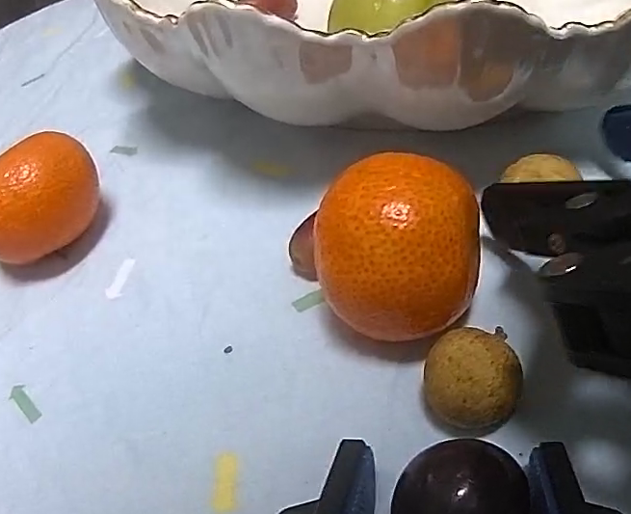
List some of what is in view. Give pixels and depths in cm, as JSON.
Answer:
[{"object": "large orange mandarin", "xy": [398, 245], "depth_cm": 12.4}, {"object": "dark purple glossy plum", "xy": [459, 513], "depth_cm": 9.4}, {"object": "white scalloped gold-rimmed ceramic bowl", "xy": [420, 79], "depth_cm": 14.9}, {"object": "small tan rough-skinned longan", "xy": [473, 378], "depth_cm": 11.7}, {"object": "smaller orange mandarin", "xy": [35, 197], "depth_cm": 16.7}]

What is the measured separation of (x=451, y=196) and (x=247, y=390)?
0.068 meters

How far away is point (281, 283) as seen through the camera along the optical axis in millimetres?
167

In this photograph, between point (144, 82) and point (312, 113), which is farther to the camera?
point (144, 82)

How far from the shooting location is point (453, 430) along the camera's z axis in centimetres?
12.7

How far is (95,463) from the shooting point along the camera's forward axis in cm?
13.5

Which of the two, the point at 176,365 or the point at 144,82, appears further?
the point at 144,82

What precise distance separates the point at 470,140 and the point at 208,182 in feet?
0.302

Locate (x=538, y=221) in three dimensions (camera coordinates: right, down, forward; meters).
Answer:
(0.050, -0.008, 0.125)

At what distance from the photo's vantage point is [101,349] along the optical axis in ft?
0.524

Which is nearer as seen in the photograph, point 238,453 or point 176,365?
point 238,453

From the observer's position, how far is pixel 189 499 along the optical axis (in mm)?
126

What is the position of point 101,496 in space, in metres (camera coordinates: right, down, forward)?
(-0.054, 0.055, 0.128)

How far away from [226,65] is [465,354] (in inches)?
3.98

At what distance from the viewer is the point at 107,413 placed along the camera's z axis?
14.5 cm

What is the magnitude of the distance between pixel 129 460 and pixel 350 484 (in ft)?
0.208

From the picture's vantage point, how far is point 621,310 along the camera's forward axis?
7.5cm

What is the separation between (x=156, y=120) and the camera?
23.8 cm
